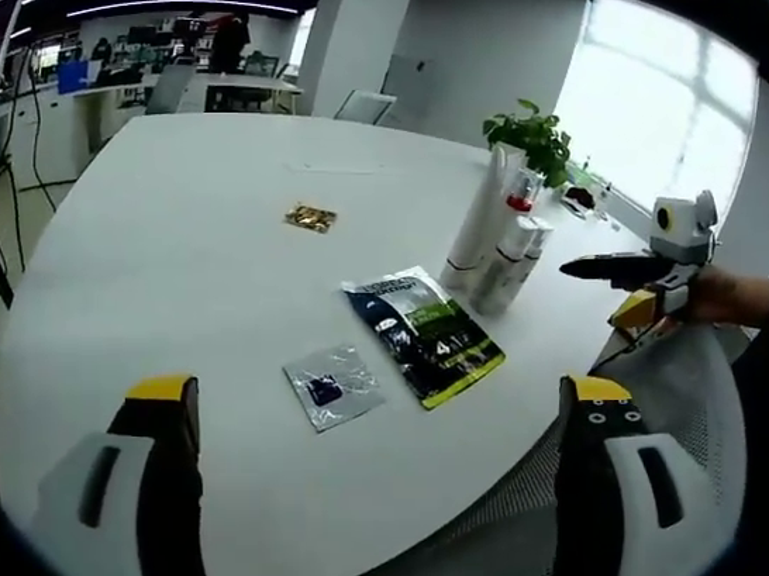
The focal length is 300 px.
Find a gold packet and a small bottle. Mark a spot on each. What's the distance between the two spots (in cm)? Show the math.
Gold packet: pixel (319, 220), depth: about 42.5 cm
Small bottle: pixel (490, 300), depth: about 33.0 cm
Offset in the image plane: about 24.1 cm
Depth offset = 42.5 - 33.0 = 9.5 cm
Total distance = sqrt(offset in the image plane^2 + depth offset^2) = sqrt(24.1^2 + 9.5^2) = 25.9 cm
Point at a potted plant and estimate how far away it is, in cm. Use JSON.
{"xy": [534, 134], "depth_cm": 92.2}
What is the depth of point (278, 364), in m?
0.22
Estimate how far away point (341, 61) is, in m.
2.50
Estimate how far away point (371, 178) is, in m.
0.64
